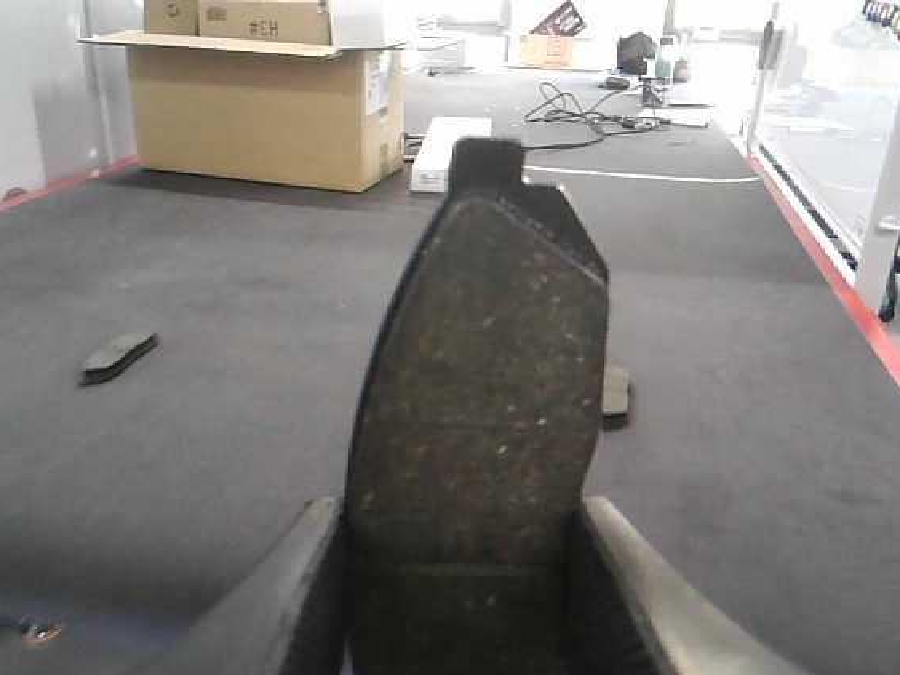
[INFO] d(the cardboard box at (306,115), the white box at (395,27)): 0.2 m
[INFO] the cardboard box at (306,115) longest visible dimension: 0.5 m
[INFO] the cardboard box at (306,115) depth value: 1.4 m
